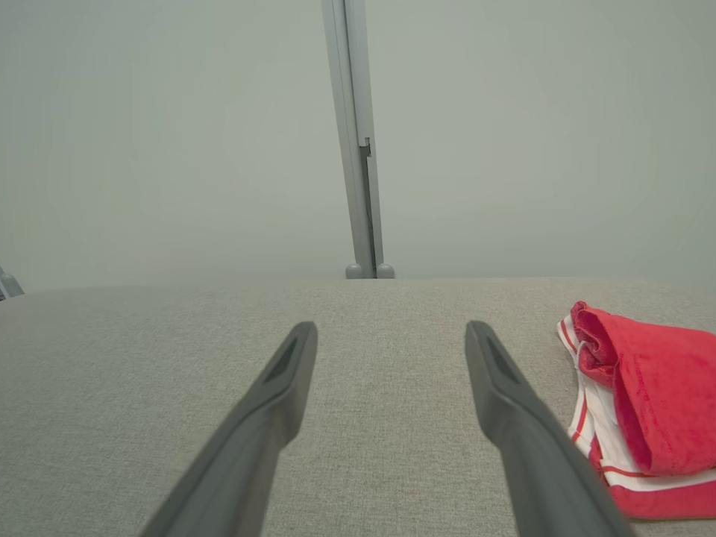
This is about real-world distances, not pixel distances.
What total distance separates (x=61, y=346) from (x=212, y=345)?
0.598 feet

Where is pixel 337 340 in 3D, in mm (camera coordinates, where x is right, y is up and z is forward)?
(-21, -72, 363)

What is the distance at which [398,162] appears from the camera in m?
0.728

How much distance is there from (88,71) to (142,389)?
73.1 cm

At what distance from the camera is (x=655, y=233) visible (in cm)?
68.3

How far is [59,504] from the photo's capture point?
0.784ft

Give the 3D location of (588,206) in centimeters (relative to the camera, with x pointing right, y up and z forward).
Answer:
(44.2, 12.1, 68.9)

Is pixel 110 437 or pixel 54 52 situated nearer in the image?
pixel 110 437

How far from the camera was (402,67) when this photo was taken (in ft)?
2.145

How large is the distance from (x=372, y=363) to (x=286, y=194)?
0.558 meters

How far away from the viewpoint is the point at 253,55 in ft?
2.281

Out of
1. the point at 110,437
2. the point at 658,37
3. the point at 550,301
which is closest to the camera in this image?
the point at 110,437

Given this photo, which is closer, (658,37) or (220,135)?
(658,37)

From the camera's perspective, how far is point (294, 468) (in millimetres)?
241

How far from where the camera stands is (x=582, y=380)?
27.3cm

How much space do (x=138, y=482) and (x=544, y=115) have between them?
74.3 centimetres

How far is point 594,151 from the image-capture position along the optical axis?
0.646 meters

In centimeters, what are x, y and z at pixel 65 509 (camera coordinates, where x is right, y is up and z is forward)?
(-19.4, -15.9, 23.6)

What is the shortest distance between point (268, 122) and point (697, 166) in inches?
31.28

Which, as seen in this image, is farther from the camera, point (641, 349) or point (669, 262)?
point (669, 262)

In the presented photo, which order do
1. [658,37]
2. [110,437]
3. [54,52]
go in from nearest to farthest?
[110,437]
[658,37]
[54,52]

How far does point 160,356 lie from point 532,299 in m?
0.401

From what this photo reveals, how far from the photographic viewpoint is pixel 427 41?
630mm
